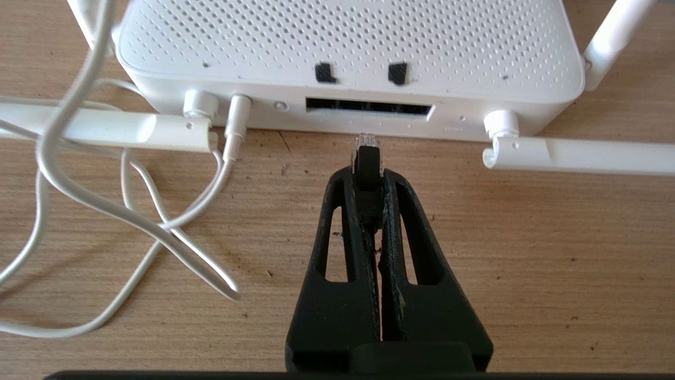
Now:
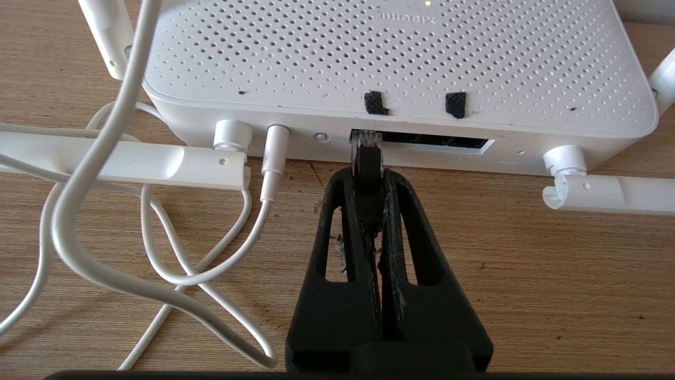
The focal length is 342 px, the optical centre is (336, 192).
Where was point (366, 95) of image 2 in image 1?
[316, 66]
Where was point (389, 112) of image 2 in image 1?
[337, 81]
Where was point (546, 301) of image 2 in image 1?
[488, 248]
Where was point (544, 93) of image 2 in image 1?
[480, 63]
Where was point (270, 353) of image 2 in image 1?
[238, 292]
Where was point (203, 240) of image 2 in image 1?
[183, 200]
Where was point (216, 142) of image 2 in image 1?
[185, 110]
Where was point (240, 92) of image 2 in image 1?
[205, 65]
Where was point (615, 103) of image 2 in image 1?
[545, 68]
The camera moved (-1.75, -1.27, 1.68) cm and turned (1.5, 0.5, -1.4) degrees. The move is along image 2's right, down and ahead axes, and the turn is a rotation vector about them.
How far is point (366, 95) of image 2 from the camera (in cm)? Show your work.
Match in image 1: (316, 66)
Lens distortion: small
Without the rotation = (316, 66) rotated by (-1.5, -0.5, 1.4) degrees = (316, 76)
Disparity in x = 316 - 366 = -50 px
Pixels from centre = 316 - 336 = -20 px
Depth = (focal length * move right - pixels from centre * move ahead) / disparity = (342 * (-1.75) - (-20) * 1.68) / (-50) = (-598.5 - (-33.6)) / (-50) = -564.9 / (-50) = 11.3 cm
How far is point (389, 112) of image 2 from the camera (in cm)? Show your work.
Match in image 1: (337, 81)
Lens distortion: small
Without the rotation = (337, 81) rotated by (-1.5, -0.5, 1.4) degrees = (337, 91)
Disparity in x = 337 - 389 = -52 px
Pixels from centre = 337 - 336 = 1 px
Depth = (focal length * move right - pixels from centre * move ahead) / disparity = (342 * (-1.75) - 1 * 1.68) / (-52) = (-598.5 - 1.68) / (-52) = -600.18 / (-52) = 11.5 cm
